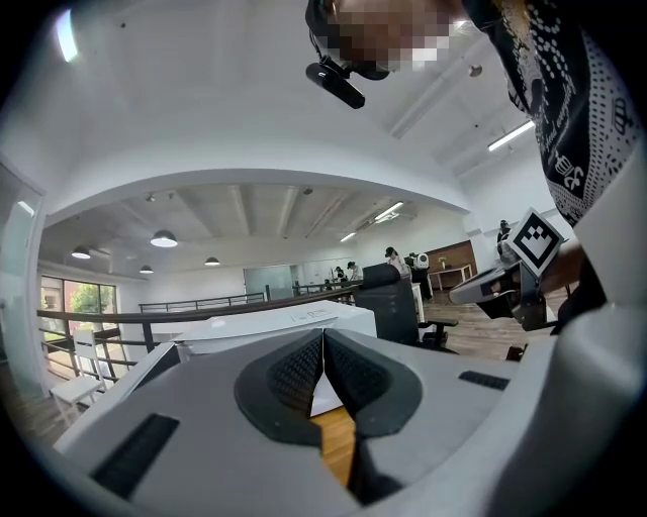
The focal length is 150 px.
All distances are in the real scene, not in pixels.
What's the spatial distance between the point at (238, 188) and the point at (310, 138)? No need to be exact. ~2.6 metres
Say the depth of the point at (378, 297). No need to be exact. Around 1.2 metres.
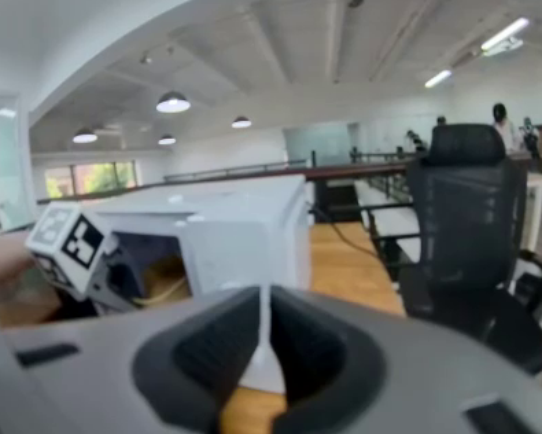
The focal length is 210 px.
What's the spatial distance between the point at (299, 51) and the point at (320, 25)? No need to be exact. ~0.9 metres
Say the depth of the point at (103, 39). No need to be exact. Around 1.0 metres.
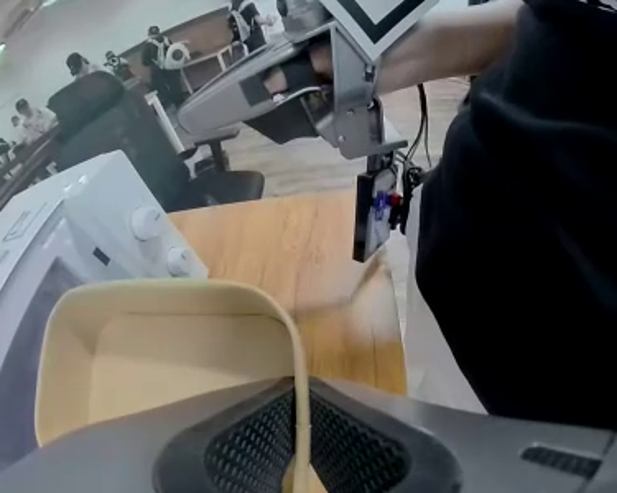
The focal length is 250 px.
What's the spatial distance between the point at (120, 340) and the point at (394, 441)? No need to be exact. ~0.2 metres
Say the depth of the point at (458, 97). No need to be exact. Around 2.3 metres.
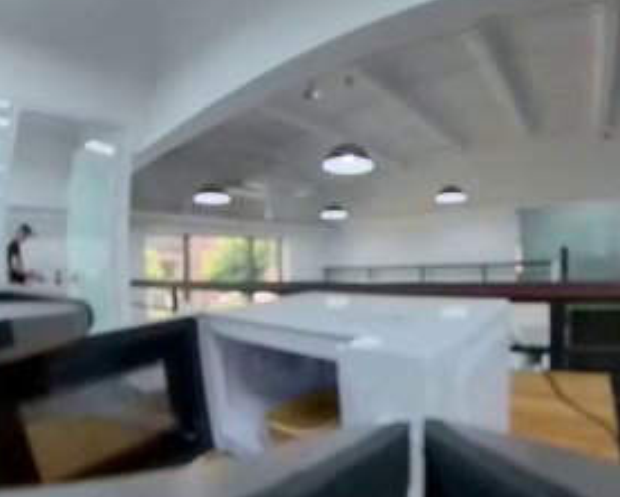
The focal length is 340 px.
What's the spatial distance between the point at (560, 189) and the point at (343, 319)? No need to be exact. ~5.9 metres
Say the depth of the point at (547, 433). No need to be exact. Around 0.4 metres.
